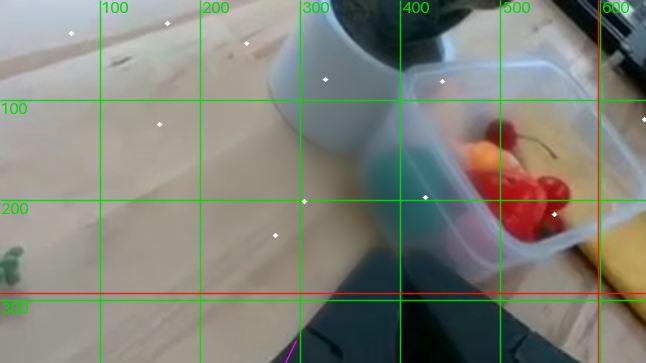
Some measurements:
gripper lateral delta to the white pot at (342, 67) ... left by 15 mm
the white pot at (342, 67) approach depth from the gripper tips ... 267 mm
